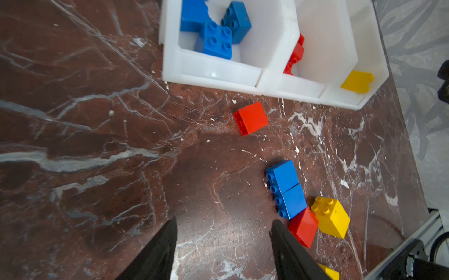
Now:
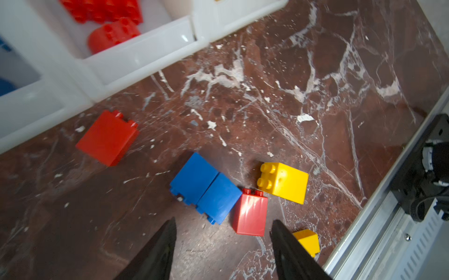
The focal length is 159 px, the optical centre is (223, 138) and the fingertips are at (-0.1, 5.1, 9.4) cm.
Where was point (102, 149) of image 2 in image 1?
[249, 123]
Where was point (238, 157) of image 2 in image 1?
[304, 182]
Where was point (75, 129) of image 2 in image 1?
[232, 99]
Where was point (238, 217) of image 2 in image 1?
[300, 222]
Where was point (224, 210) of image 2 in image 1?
[294, 210]
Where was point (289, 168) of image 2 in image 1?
[341, 207]
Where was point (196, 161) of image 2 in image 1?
[290, 166]
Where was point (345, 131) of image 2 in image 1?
[364, 210]
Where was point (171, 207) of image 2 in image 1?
[259, 187]
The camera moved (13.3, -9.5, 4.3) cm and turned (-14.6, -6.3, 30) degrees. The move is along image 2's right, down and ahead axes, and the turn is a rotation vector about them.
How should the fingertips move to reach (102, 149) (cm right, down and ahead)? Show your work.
In image 1: (249, 123)
Lens distortion: small
Corrected for the turn = (249, 123) rotated by (14.6, 6.3, -30) degrees = (246, 64)
Shift in x = 246 - 102 = 144 px
Pixels from centre = 246 - 223 = 23 px
Depth = (focal length · move right - pixels from centre · move ahead) / shift = (159 · 13.3 - 23 · 4.3) / 144 = (2114.7 - 98.9) / 144 = 2015.8 / 144 = 14.0 cm
Right of the camera ≈ -10.8 cm
Down from the camera ≈ 0.9 cm
Offset = (right, down, depth) - fingertips = (-10.8, 0.9, 14.0) - (-0.1, 5.1, 9.4) = (-10.7, -4.2, 4.6) cm
If I closed now, would that point be between the fingertips? no
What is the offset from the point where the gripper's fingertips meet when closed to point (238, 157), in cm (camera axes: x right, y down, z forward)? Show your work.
In image 1: (304, 182)
Lens distortion: small
Corrected for the turn = (304, 182) rotated by (14.6, 6.3, -30) degrees = (328, 90)
Shift in x = 328 - 238 = 90 px
Pixels from centre = 328 - 223 = 105 px
Depth = (focal length · move right - pixels from centre · move ahead) / shift = (159 · 13.3 - 105 · 4.3) / 90 = (2114.7 - 451.5) / 90 = 1663.2 / 90 = 18.5 cm
Right of the camera ≈ 1.7 cm
Down from the camera ≈ 2.0 cm
Offset = (right, down, depth) - fingertips = (1.7, 2.0, 18.5) - (-0.1, 5.1, 9.4) = (1.8, -3.1, 9.1) cm
If I closed now, would that point be between the fingertips? no
